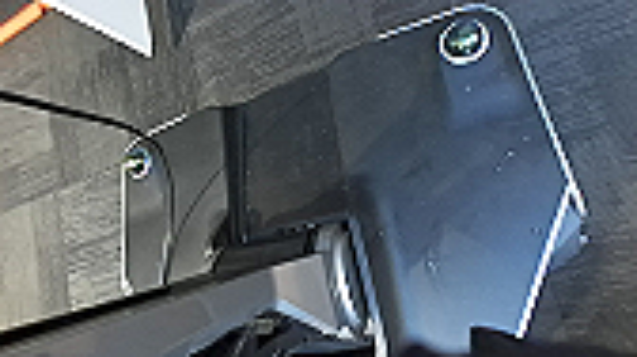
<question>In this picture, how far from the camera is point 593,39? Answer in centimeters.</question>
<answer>60.1</answer>
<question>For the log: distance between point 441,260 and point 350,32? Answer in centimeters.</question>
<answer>55.8</answer>
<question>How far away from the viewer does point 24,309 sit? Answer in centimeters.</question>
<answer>107.0</answer>
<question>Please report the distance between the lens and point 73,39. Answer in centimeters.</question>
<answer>107.2</answer>
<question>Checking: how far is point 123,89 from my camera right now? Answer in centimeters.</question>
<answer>97.9</answer>
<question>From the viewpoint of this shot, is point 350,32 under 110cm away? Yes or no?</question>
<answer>yes</answer>
